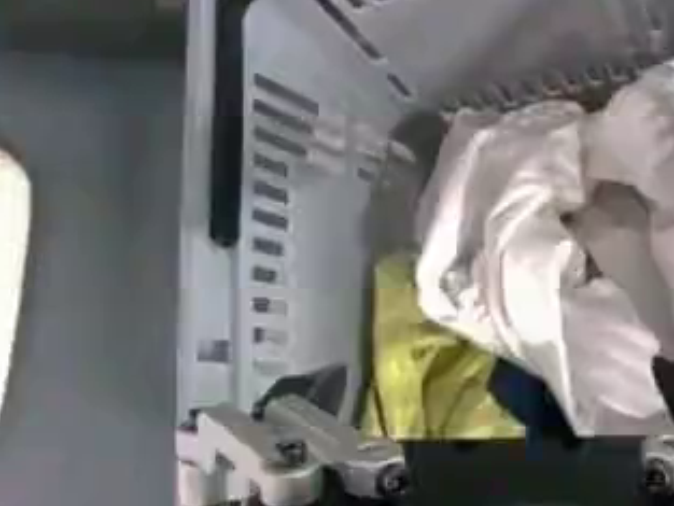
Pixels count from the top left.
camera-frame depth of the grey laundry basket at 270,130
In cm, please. 42.3
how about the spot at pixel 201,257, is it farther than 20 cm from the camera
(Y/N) Y
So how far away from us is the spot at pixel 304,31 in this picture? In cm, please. 43.5
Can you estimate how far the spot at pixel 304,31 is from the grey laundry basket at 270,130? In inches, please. 2.6
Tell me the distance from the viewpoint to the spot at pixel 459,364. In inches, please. 18.6
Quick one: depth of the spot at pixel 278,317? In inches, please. 16.6
